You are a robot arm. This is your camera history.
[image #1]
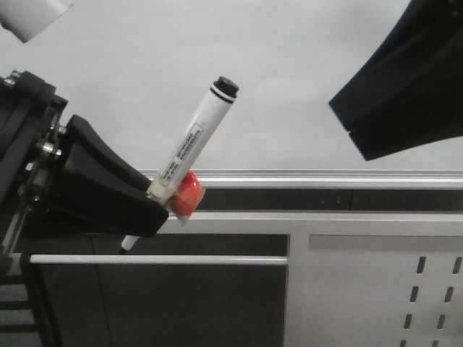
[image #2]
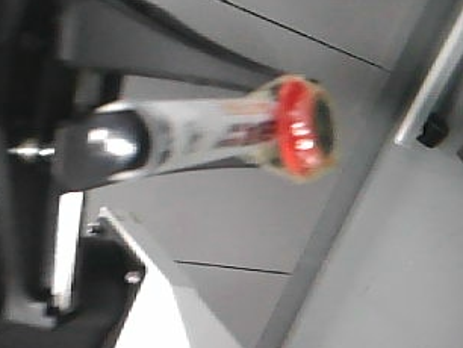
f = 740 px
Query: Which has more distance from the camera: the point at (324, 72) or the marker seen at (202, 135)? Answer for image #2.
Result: The point at (324, 72)
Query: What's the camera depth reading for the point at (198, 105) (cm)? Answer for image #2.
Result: About 16.9 cm
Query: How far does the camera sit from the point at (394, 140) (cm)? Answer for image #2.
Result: About 128.5 cm
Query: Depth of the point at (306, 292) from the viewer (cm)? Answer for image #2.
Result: About 143.3 cm
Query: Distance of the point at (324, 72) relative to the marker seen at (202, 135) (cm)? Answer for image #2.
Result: About 102.0 cm
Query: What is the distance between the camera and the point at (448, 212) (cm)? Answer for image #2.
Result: About 122.1 cm
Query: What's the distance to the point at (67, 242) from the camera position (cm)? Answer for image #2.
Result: About 26.3 cm
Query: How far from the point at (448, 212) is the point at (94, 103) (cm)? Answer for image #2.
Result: About 105.4 cm
